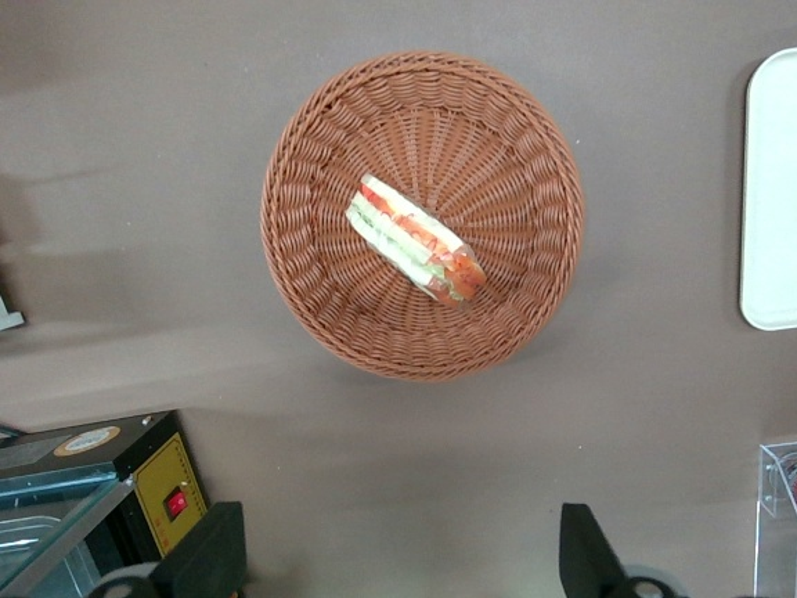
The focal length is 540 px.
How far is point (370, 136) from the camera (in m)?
0.507
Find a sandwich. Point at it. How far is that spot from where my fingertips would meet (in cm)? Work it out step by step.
Where the fingertips would meet: pixel (406, 511), depth ≈ 16.3 cm
Sandwich: pixel (411, 237), depth ≈ 44.4 cm
Ahead = object depth - fingertip depth = 44.4 - 16.3 = 28.1 cm
Right of the fingertips ≈ -1.7 cm
Down from the fingertips ≈ -13.7 cm
Straight-line distance = sqrt(ahead^2 + right^2 + down^2) = sqrt(28.1^2 + (-1.7)^2 + (-13.7)^2) = 31.3 cm
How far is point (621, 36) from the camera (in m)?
0.489
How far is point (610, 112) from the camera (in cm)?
50.8
